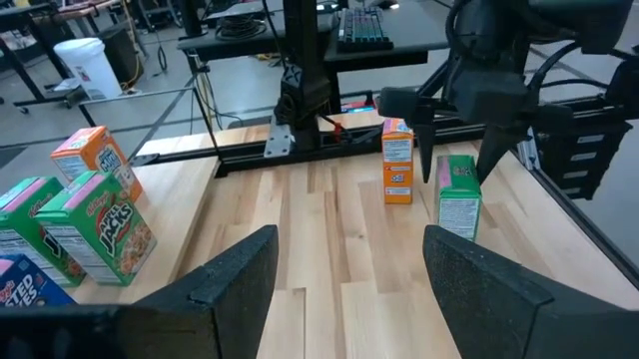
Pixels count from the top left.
the spot where the green cereal box at (90, 217) is: what camera-relative move (left/right, up/down, forward/back) gets the orange box at (397, 136) there?
(A) left: 0.35 metres, then down: 0.10 metres, then back: 0.09 metres
(B) left: 0.35 metres, then up: 0.10 metres, then back: 0.09 metres
(C) right: 0.35 metres, then down: 0.10 metres, then back: 0.09 metres
(D) right: 0.35 metres, then up: 0.10 metres, then back: 0.09 metres
A

What horizontal direction, left or right, takes the blue box at (30, 289) to the orange box at (397, 136) in this picture?
(A) left
(B) right
B

Okay, so there's the orange box at (397, 136). Is the blue box at (30, 289) closer to the camera than that, or farther?
(A) farther
(B) closer
B

Vertically in the frame, which direction is the blue box at (30, 289) from the green cereal box at (90, 217): down or up?
(A) up
(B) down
B

